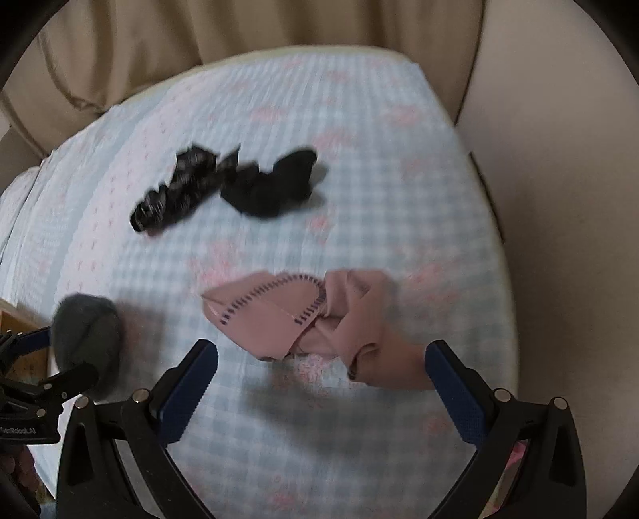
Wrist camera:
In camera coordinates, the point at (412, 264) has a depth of 16.2 centimeters.
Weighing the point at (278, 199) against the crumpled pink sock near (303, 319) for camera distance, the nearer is the crumpled pink sock near (303, 319).
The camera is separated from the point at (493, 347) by 12.7 centimeters.
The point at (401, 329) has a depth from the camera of 14.6 centimeters.
